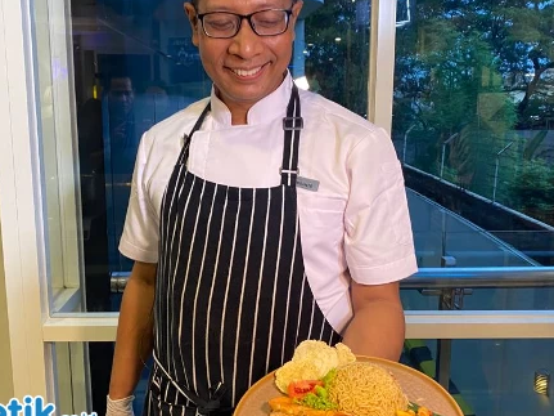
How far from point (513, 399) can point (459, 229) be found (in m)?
0.73

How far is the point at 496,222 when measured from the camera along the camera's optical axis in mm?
1500

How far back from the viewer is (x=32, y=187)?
3.90 feet

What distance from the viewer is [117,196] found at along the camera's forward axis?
4.87 feet

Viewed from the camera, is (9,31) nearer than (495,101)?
Yes

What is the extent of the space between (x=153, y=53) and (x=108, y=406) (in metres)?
0.84

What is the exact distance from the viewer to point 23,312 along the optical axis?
1234 millimetres

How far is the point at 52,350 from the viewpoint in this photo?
1292 mm

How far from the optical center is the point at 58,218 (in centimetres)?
133

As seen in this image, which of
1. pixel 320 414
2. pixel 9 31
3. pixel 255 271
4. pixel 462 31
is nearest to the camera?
pixel 320 414

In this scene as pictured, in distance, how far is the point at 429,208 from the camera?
1465mm

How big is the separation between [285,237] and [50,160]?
719mm

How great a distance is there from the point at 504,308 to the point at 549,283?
120 mm

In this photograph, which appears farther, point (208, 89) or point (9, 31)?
point (208, 89)

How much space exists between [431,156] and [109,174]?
2.67 ft

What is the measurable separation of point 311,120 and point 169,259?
306mm

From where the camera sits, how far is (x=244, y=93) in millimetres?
826

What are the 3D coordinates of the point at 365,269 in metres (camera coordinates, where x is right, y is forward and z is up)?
(0.13, 0.81, -0.09)

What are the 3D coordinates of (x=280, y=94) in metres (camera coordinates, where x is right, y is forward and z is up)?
(0.01, 0.88, 0.17)

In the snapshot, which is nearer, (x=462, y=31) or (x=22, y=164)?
(x=22, y=164)

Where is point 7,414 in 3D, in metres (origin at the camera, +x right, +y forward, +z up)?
(-0.65, 1.34, -0.49)

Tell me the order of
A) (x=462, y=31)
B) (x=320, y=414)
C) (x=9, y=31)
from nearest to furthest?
(x=320, y=414) < (x=9, y=31) < (x=462, y=31)

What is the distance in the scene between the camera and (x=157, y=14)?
1413mm
